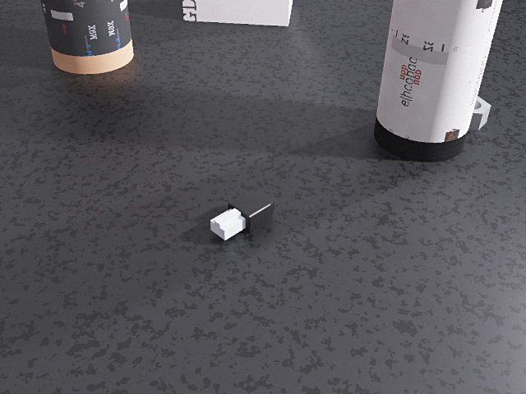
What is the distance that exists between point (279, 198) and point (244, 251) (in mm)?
50

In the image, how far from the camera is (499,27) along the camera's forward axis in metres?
0.562

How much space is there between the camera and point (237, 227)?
319 millimetres

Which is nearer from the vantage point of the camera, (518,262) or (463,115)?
(518,262)

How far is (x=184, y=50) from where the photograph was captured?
0.510 meters

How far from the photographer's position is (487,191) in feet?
1.177

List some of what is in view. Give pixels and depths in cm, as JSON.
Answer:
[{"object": "plug", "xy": [244, 214], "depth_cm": 32.0}]

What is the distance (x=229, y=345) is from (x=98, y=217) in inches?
4.57

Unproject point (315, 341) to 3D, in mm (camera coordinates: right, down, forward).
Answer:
(23, 65, 268)

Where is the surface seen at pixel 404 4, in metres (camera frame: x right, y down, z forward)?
(0.080, -0.109, 0.337)

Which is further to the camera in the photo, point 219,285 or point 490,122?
point 490,122

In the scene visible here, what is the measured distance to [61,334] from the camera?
26.9 centimetres

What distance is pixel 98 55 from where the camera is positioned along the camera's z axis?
0.465 meters

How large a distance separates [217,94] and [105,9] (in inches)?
4.16

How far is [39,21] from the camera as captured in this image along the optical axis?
21.84 inches

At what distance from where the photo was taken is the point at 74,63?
0.467 meters

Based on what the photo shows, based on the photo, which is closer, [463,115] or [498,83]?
[463,115]

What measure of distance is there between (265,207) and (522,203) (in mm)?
152
